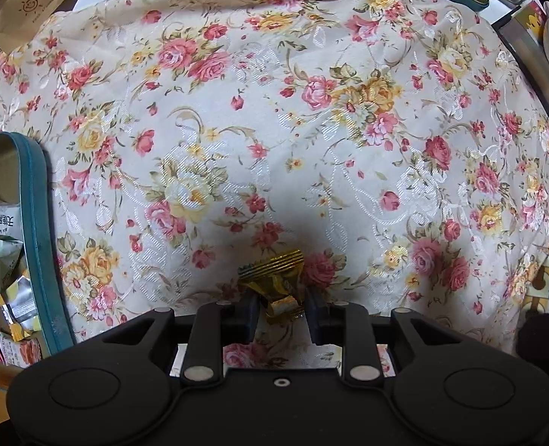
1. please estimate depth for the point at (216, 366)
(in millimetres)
64 mm.
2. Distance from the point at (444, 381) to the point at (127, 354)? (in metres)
0.080 m.
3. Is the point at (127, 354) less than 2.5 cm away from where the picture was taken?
Nope.
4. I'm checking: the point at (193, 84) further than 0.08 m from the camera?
Yep.
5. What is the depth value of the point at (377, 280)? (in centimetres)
17.1 cm.
